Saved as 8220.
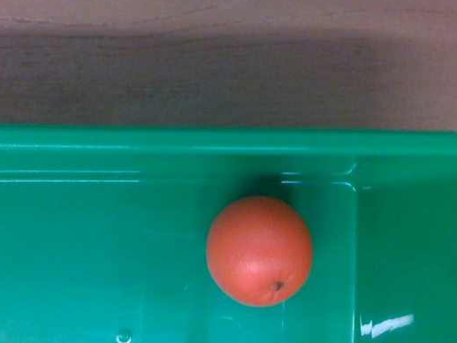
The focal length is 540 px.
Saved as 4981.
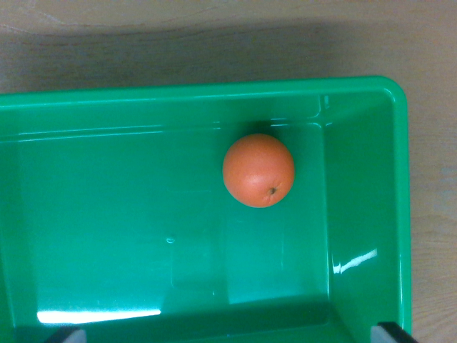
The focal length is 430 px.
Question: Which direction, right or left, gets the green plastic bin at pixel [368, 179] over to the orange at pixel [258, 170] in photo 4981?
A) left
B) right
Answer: A

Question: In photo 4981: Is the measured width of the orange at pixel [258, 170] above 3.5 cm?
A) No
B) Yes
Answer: B

